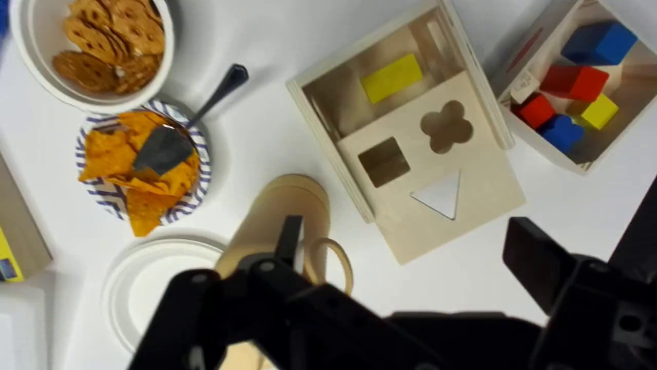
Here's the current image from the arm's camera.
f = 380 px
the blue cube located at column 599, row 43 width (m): 0.04
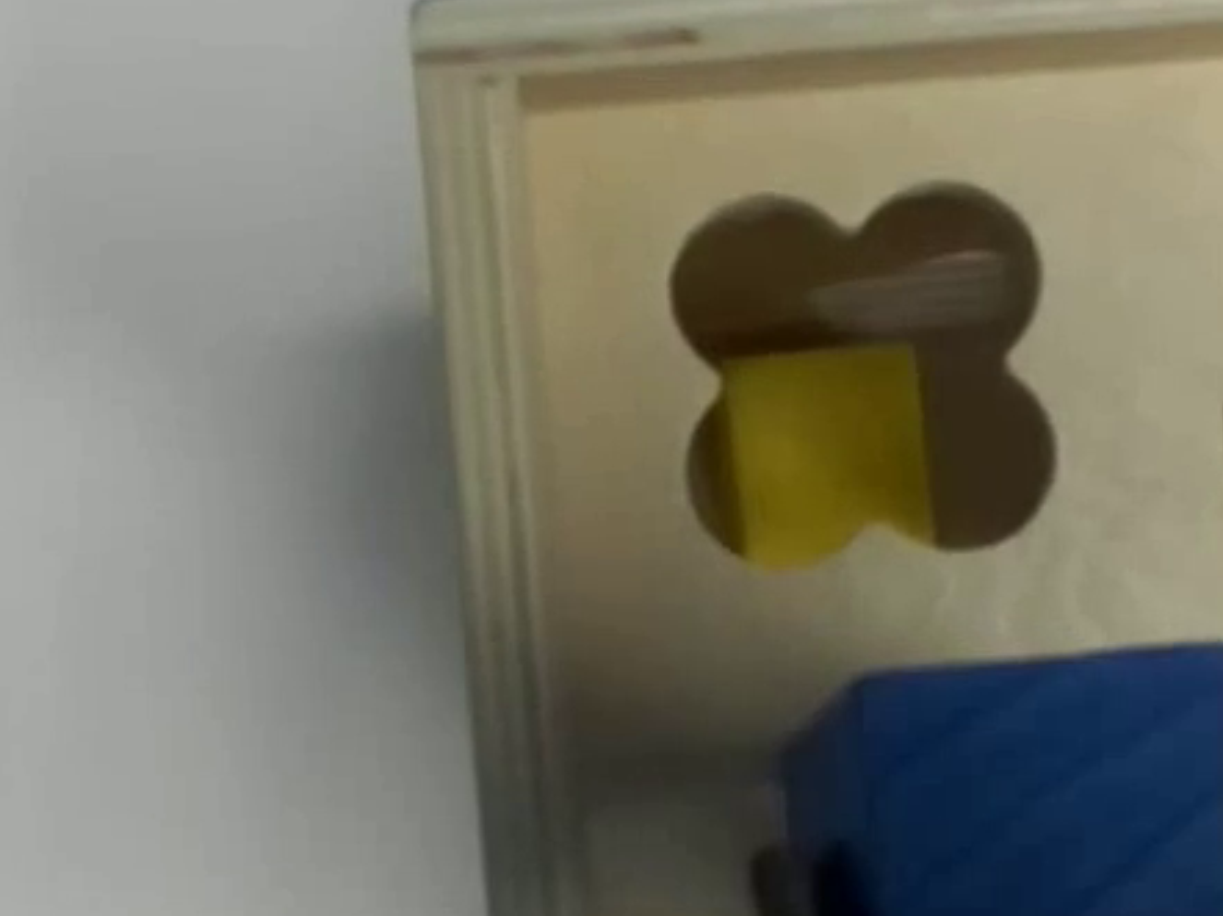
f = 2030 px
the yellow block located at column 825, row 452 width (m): 0.02
